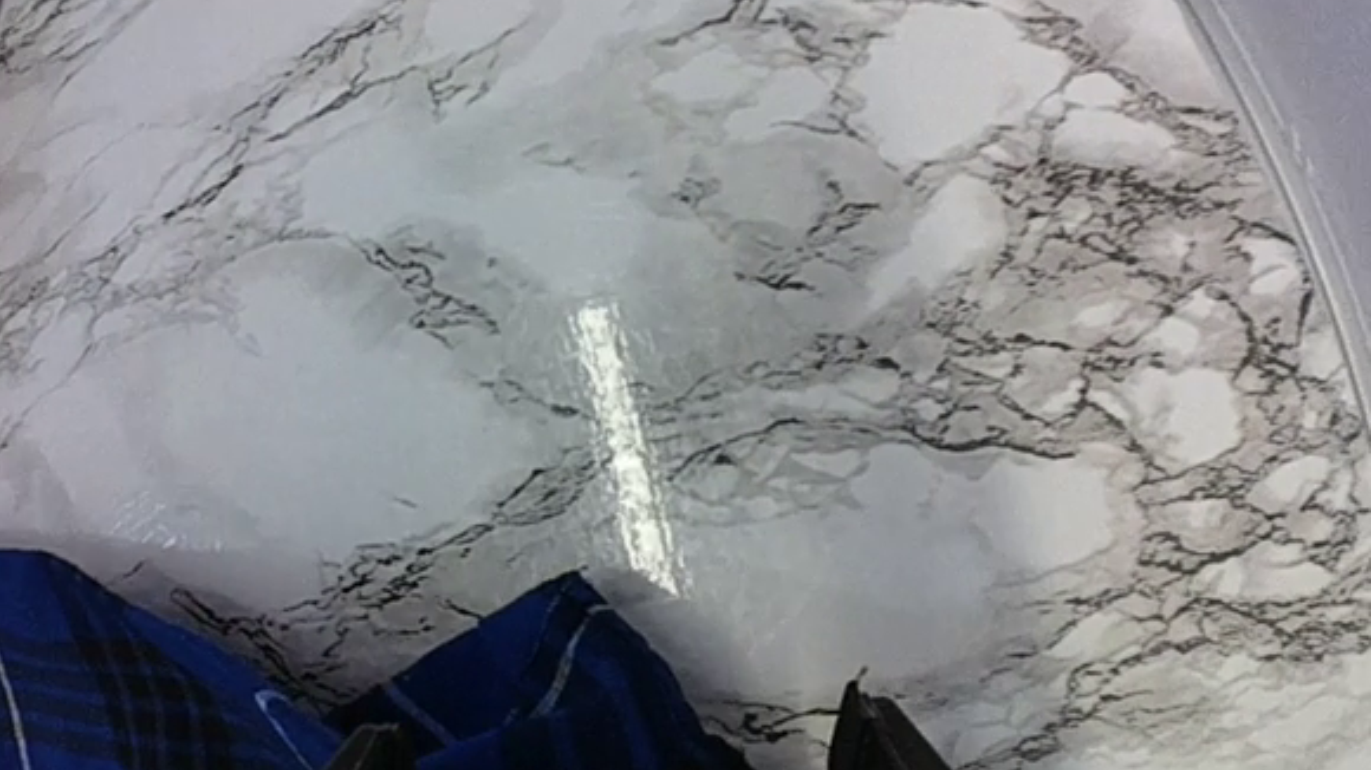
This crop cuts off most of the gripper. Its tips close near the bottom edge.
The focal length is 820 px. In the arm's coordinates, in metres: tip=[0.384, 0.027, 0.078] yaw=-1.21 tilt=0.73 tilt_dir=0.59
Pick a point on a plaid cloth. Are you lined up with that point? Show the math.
Plaid cloth: pixel (72, 761)
Going straight down, the gripper lands at: (657, 696)
Error right in the image ≈ -0.148 m
Error up in the image ≈ -0.033 m
Image right, in the arm's axes = (cos(yaw), sin(yaw)) = (cos(-1.21), sin(-1.21)) = (0.353, -0.936)
Image up, in the arm's axes = (-sin(yaw), cos(yaw)) = (0.936, 0.353)
Move = error right × image right + error up × image up = -0.148 × (0.353, -0.936) + (-0.033) × (0.936, 0.353) = (-0.083, 0.127) m
Goal = tip + move = (0.384, 0.027) + (-0.083, 0.127) = (0.301, 0.154) m
Distance to move = √((-0.083)² + 0.127²) = 0.152 m
Lined up (within 0.02 m)? 0.152 ≥ 0.02, so no
